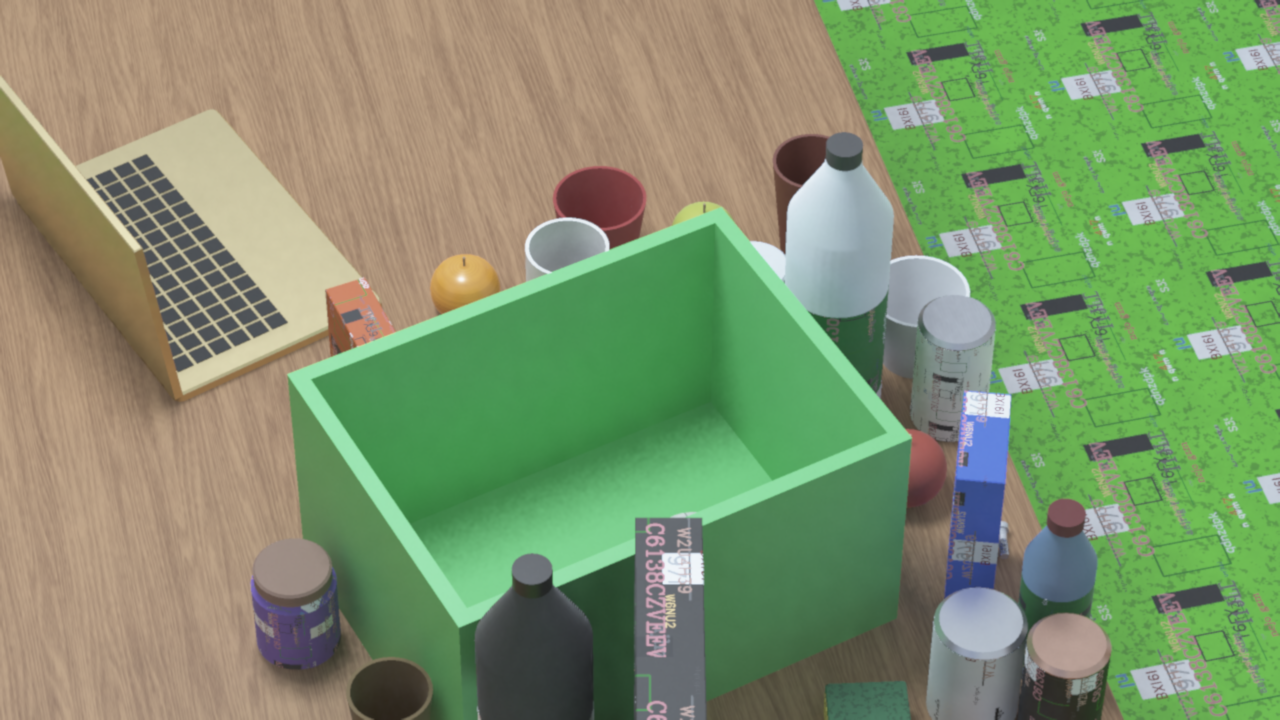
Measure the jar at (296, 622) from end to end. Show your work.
Real size ≈ 10.7 cm
Edges: (289, 539), (301, 668)
Size in the image = √((301 - 289)² + (668 - 539)²) = 130 px
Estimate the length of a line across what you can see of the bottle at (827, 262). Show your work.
Real size ≈ 8.5 cm
Edges: (786, 259), (889, 267)
Size in the image = √((889 - 786)² + (267 - 259)²) = 103 px
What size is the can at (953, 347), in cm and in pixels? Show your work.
Real size ≈ 13.2 cm
Edges: (944, 441), (959, 295)
Size in the image = √((959 - 944)² + (441 - 295)²) = 147 px
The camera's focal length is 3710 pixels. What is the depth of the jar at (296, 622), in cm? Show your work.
Distance from the camera = focal length × real size / size in the image = 3710 × 10.7 / 130 = 305.4 cm
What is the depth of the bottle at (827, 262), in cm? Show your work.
Distance from the camera = focal length × real size / size in the image = 3710 × 8.5 / 103 = 306.2 cm
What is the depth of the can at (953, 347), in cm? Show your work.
Distance from the camera = focal length × real size / size in the image = 3710 × 13.2 / 147 = 333.1 cm
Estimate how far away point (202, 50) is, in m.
3.563
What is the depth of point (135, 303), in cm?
317.8
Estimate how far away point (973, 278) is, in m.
4.315
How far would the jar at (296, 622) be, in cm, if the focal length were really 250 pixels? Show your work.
Distance from the camera = focal length × real size / size in the image = 250 × 10.7 / 130 = 20.6 cm
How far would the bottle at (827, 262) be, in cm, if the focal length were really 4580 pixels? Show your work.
Distance from the camera = focal length × real size / size in the image = 4580 × 8.5 / 103 = 378.0 cm
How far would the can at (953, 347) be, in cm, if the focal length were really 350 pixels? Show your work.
Distance from the camera = focal length × real size / size in the image = 350 × 13.2 / 147 = 31.4 cm
